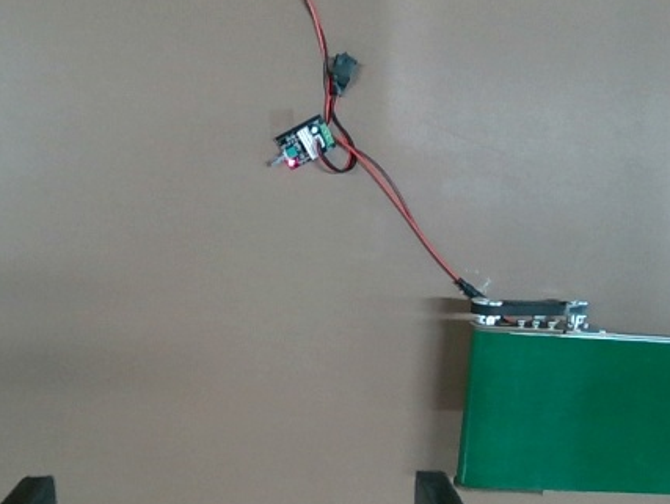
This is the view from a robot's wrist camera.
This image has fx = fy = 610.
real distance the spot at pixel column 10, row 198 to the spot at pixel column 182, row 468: 0.320 m
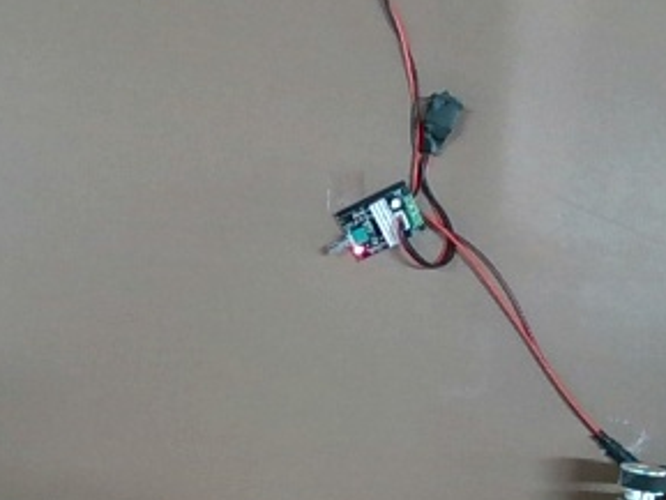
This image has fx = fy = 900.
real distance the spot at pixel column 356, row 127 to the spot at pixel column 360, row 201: 0.048 m
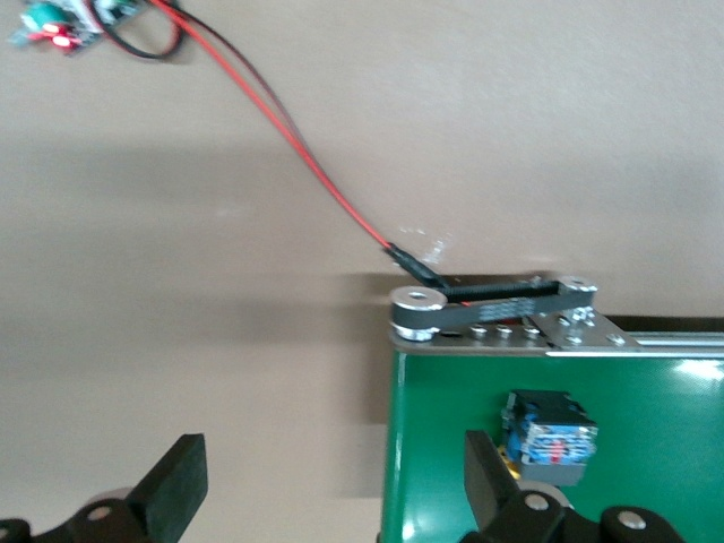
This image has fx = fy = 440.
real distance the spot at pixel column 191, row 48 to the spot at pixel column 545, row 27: 0.190 m
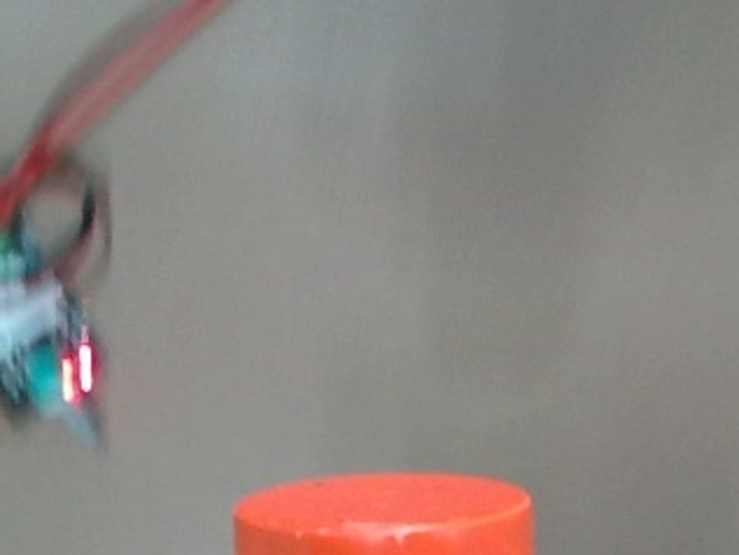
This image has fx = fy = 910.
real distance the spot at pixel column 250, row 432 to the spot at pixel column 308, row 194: 0.078 m
